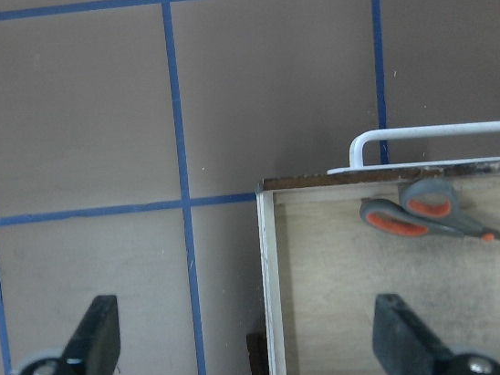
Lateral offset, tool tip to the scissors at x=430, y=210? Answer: Right by 16.1cm
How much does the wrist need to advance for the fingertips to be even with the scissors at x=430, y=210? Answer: 19.7cm
